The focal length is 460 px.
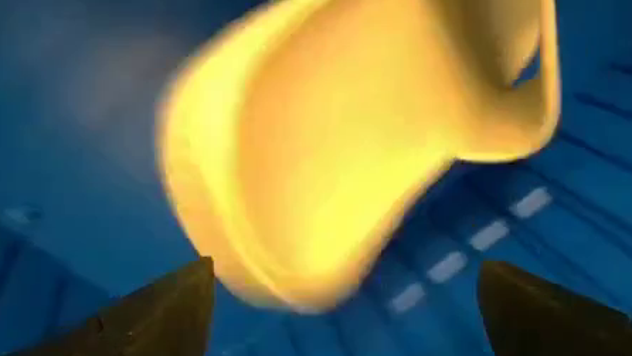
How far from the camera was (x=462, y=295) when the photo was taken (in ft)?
0.85

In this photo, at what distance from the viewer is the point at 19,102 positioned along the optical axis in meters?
0.23

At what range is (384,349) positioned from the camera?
26.7 cm

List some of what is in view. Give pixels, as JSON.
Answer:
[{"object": "light slide", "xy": [354, 128]}]

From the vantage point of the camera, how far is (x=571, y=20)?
29.5cm

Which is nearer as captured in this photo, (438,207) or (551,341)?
(551,341)

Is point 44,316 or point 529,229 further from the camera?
point 529,229

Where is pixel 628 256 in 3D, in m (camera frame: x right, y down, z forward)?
(0.153, 0.038, 0.221)

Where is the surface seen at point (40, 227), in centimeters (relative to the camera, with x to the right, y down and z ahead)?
(-15.4, 2.8, 25.3)

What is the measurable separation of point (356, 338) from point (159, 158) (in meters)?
0.16

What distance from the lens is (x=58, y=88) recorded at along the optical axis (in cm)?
22.9

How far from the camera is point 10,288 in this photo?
0.22 m

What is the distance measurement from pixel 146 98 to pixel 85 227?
8.5cm

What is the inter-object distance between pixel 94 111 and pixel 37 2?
0.178ft

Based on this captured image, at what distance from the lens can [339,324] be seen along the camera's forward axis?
301 mm

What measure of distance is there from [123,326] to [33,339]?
0.18 m

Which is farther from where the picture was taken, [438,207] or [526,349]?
[438,207]

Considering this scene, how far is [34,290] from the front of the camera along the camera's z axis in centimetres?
22.9
